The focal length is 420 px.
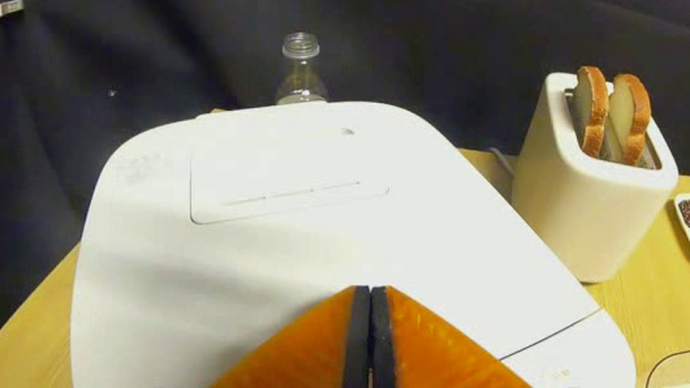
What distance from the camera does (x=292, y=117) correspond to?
289mm

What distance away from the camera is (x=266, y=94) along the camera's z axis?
62.7 cm

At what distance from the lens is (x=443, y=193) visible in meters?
0.23

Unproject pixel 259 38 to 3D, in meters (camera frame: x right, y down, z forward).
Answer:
(-0.129, -0.254, 0.562)

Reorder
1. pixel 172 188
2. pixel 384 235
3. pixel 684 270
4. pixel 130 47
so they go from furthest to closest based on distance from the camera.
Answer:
pixel 130 47
pixel 684 270
pixel 172 188
pixel 384 235

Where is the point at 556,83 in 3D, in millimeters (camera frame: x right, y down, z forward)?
(235, -129, 402)

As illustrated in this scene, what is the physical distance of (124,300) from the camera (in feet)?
0.54

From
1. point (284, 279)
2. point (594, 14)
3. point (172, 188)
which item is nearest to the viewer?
point (284, 279)

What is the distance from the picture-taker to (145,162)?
243mm

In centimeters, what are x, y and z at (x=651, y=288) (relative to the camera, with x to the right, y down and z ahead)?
(34.1, 14.5, 37.3)

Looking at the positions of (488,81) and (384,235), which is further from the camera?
(488,81)

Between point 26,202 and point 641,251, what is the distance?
1030 millimetres

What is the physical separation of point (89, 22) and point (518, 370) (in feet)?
2.57

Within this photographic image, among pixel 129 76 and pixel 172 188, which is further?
pixel 129 76

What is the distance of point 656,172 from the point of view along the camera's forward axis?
0.28 metres

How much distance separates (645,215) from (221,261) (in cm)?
34.3

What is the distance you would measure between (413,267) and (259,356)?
0.10 meters

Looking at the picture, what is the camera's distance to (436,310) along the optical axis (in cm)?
16.8

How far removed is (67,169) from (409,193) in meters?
0.78

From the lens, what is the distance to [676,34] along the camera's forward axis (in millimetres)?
436

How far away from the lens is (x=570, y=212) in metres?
0.33

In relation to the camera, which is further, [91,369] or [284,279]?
[284,279]

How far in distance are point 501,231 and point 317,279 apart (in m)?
0.10
